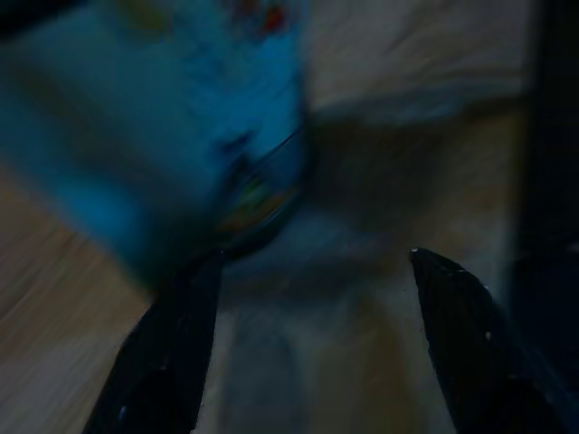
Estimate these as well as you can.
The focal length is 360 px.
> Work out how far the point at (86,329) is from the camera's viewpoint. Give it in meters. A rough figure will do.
Around 0.12 meters.
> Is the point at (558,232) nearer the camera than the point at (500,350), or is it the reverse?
The point at (500,350), it seems.
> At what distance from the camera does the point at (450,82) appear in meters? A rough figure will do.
Somewhere near 0.20 meters.
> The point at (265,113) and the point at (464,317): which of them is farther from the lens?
The point at (265,113), by depth.
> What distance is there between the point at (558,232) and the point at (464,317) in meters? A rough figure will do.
I get 0.08 meters.
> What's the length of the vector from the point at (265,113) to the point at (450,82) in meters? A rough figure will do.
Best guess: 0.14 meters.
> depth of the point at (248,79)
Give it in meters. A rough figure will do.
The depth is 0.10 meters.
